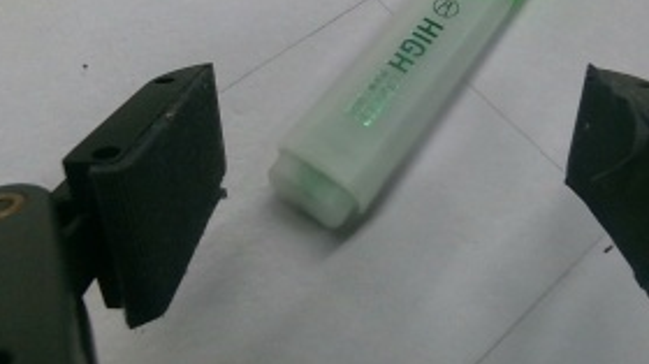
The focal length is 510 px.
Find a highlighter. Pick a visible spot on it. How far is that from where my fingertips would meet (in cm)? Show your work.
Where the fingertips would meet: pixel (386, 124), depth ≈ 10.8 cm
Highlighter: pixel (418, 61), depth ≈ 12.5 cm
Ahead = object depth − fingertip depth = 12.5 − 10.8 = 1.7 cm
Right of the fingertips ≈ 0.9 cm
Down from the fingertips ≈ -1.6 cm
Distance = √(ahead² + right² + down²) = √(1.7² + 0.9² + (-1.6)²) = 2.5 cm
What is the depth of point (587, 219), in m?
0.12
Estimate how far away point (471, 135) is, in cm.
13.3
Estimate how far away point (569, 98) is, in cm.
13.8
